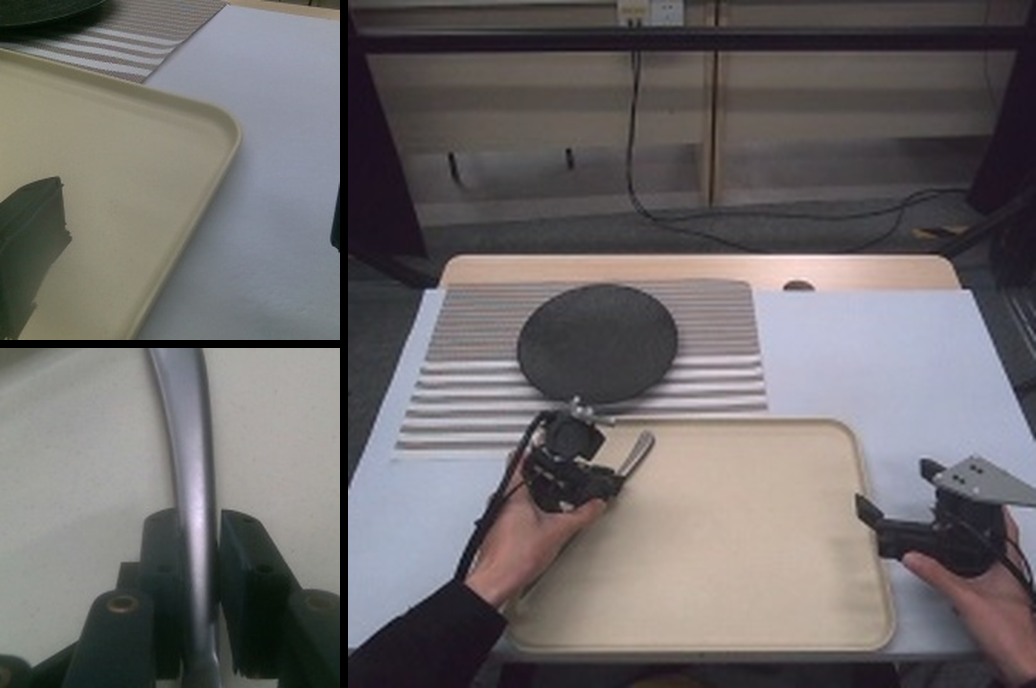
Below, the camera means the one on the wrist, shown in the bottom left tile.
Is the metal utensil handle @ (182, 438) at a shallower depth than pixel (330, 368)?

yes

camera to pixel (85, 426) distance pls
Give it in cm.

Depth: 12.4 cm.

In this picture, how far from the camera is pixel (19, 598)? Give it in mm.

110 mm.

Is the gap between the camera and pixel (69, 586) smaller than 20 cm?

yes

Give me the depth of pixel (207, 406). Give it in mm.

Maybe 114 mm.

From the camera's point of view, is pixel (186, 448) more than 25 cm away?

no

